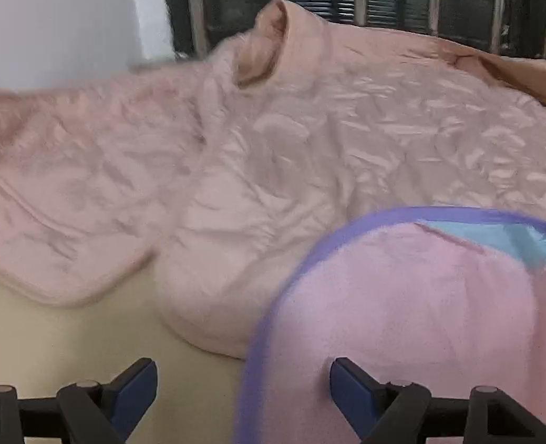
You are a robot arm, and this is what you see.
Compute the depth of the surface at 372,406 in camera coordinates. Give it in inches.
I'd say 4.0 in.
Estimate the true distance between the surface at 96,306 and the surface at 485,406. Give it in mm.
Best guess: 193 mm.
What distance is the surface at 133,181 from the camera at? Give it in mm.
Its depth is about 282 mm.
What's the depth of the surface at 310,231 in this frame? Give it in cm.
Maybe 22.8 cm.
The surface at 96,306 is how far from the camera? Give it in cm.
Approximately 19.9 cm.
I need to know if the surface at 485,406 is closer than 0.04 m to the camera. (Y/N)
N
